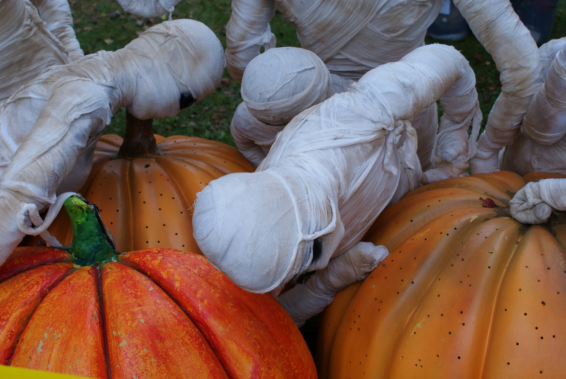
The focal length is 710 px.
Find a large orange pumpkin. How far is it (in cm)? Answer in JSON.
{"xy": [152, 186], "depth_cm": 137.2}
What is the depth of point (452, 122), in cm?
139.8
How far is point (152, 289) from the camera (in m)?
1.066
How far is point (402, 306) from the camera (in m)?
1.137
